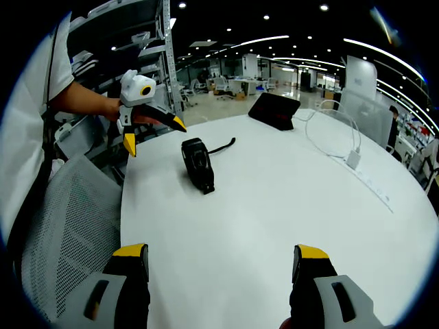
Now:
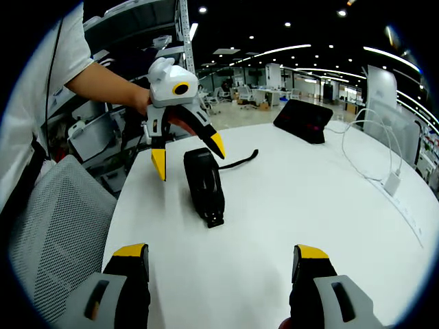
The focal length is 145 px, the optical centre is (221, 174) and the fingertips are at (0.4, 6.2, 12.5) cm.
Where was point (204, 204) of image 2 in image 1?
[199, 178]
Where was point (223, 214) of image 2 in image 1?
[213, 183]
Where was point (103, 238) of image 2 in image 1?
[117, 221]
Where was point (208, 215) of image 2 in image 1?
[202, 186]
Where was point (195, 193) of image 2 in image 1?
[193, 170]
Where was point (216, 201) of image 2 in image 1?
[208, 175]
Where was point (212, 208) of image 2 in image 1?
[206, 180]
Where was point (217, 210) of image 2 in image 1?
[209, 181]
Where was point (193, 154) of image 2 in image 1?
[189, 143]
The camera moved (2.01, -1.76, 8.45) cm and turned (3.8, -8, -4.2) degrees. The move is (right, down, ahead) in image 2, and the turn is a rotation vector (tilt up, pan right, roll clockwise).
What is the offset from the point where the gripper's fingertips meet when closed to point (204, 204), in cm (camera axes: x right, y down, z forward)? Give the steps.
Match in image 1: (199, 178)
Lens distortion: too large to triangulate
Depth: about 19.8 cm
Right of the camera = (x - centre x) * depth / focal length = (204 - 221) * 19.8 / 145 = -2.3 cm
Down from the camera = (y - centre y) * depth / focal length = (204 - 174) * 19.8 / 145 = 4.1 cm
From the fingertips = (right, down, depth) - fingertips = (-2.3, 4.1, 19.8) - (0.4, 6.2, 12.5) = (-2.7, -2.1, 7.3) cm
Between the fingers? no
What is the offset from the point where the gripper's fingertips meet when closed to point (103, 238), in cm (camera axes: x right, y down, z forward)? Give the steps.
Match in image 1: (117, 221)
Lens distortion: too large to triangulate
Depth: about 19.1 cm
Right of the camera: about -22.6 cm
Down from the camera: about 12.4 cm
From the fingertips = (right, down, depth) - fingertips = (-22.6, 12.4, 19.1) - (0.4, 6.2, 12.5) = (-23.0, 6.2, 6.6) cm
Between the fingers? no
